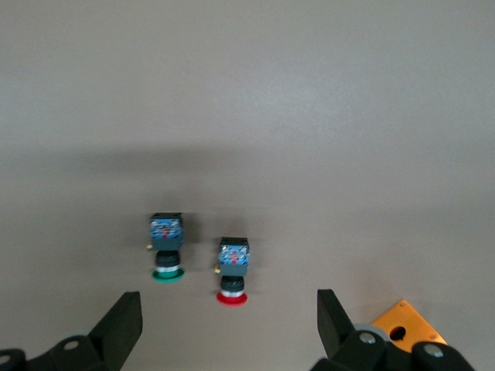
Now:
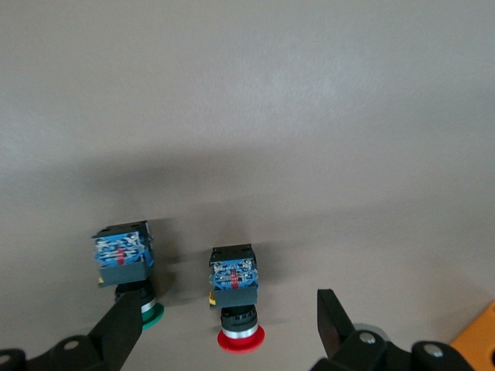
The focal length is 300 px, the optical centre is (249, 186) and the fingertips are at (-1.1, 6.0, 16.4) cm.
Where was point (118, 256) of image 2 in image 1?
[164, 232]
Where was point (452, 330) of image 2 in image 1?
[372, 316]
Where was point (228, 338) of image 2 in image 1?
[223, 296]
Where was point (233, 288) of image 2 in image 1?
[232, 264]
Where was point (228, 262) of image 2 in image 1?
[232, 246]
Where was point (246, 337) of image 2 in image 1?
[235, 297]
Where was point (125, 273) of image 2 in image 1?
[166, 244]
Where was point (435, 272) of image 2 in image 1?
[365, 274]
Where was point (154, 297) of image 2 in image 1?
[179, 263]
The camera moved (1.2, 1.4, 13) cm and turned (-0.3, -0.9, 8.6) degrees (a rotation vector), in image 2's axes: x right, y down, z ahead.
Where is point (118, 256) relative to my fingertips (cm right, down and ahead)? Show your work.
In image 1: (164, 232)
Lens distortion: small
Without the rotation = (164, 232) rotated by (0.3, 0.9, -8.6) degrees = (177, 242)
Parallax in x = 177 - 118 = 59 px
Pixels from centre = 177 - 249 = -72 px
Depth = (focal length * move right - pixels from centre * move ahead) / parallax = (300 * 1.2 - (-72) * 13) / 59 = (360 - (-936)) / 59 = 1296 / 59 = 22.0 cm
Right of the camera = (x - centre x) * depth / focal length = (118 - 249) * 22.0 / 300 = -9.6 cm
Down from the camera = (y - centre y) * depth / focal length = (256 - 186) * 22.0 / 300 = 5.1 cm
Offset = (right, down, depth) - fingertips = (-9.6, 5.1, 22.0) - (-1.1, 6.0, 16.4) = (-8.5, -0.9, 5.6) cm
Is that point where the fingertips would close? no
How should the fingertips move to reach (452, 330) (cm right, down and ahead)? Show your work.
In image 1: (372, 316)
Lens distortion: small
Without the rotation = (372, 316) rotated by (0.3, 0.9, -8.6) degrees = (395, 295)
Parallax in x = 395 - 452 = -57 px
Pixels from centre = 395 - 249 = 146 px
Depth = (focal length * move right - pixels from centre * move ahead) / parallax = (300 * 1.2 - 146 * 13) / (-57) = (360 - 1898) / (-57) = -1538 / (-57) = 27.0 cm
Right of the camera ~ 18.5 cm
Down from the camera ~ 13.1 cm
Offset = (right, down, depth) - fingertips = (18.5, 13.1, 27.0) - (-1.1, 6.0, 16.4) = (19.6, 7.1, 10.6) cm
Is that point where the fingertips would close? no
